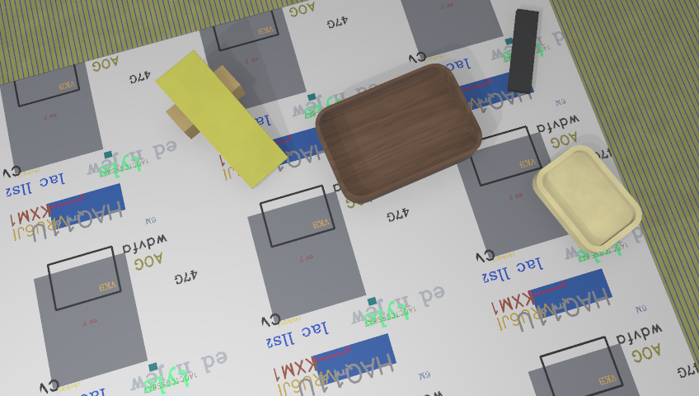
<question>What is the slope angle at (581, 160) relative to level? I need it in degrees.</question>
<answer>0 deg</answer>
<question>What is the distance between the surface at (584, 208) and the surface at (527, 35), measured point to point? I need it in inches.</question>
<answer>9.2 in</answer>
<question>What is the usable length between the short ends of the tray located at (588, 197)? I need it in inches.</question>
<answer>4.2 in</answer>
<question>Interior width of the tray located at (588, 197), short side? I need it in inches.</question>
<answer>2.8 in</answer>
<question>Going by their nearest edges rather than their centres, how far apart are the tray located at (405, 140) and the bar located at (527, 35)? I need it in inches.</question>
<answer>2.5 in</answer>
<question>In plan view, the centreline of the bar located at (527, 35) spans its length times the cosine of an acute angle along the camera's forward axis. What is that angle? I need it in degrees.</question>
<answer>13 deg</answer>
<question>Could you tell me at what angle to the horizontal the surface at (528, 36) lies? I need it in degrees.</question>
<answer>0 deg</answer>
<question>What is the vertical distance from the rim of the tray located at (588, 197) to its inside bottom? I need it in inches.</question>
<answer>0.3 in</answer>
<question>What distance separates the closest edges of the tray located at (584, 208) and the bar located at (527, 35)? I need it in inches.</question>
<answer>3.4 in</answer>
